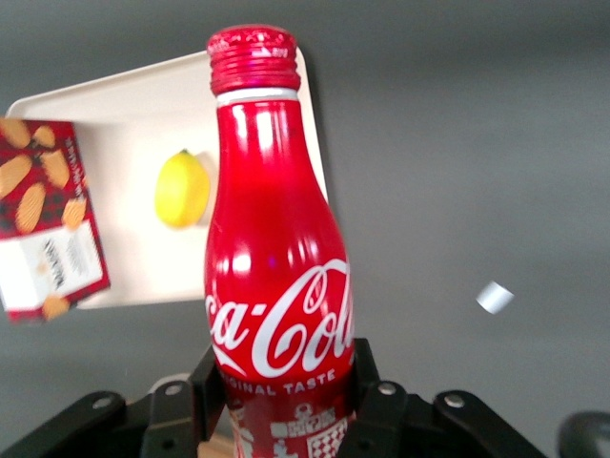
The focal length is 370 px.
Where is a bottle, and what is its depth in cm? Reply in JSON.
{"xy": [278, 288], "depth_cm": 9.7}
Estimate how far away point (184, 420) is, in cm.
8.9
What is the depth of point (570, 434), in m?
0.400
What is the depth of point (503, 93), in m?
0.341
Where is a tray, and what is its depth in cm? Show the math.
Pixel: (134, 118)
Edge pixels: (105, 77), (164, 302)
Size in the image = √((164 - 105)² + (302 - 77)²) = 233 px
Physical size ≈ 27.4 cm
Depth = focal length × physical size / size in the image = 370 × 27.4 / 233 = 43.5 cm
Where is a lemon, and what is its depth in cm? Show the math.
Pixel: (183, 181)
Edge pixels: (182, 151), (182, 227)
Size in the image = 227 - 151 = 76 px
Physical size ≈ 8.0 cm
Depth = focal length × physical size / size in the image = 370 × 8.0 / 76 = 38.9 cm
